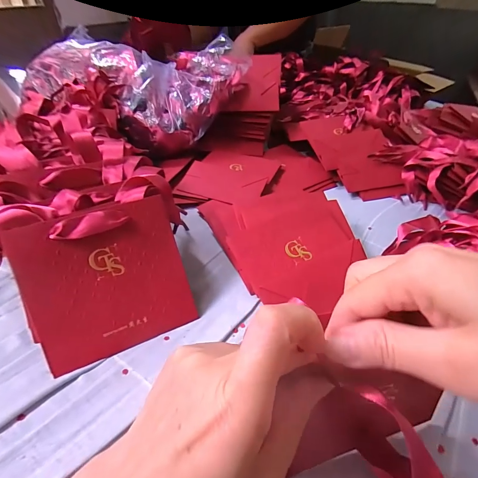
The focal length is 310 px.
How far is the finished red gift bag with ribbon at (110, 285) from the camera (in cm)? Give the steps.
Opposite edges: (23, 306), (183, 264)
Physical span ≈ 17.0 cm
Apparent span = √((183 − 23)² + (306 − 264)²) = 165 px
Depth = focal length × physical span ÷ apparent span = 310 × 17.0 ÷ 165 = 31.9 cm
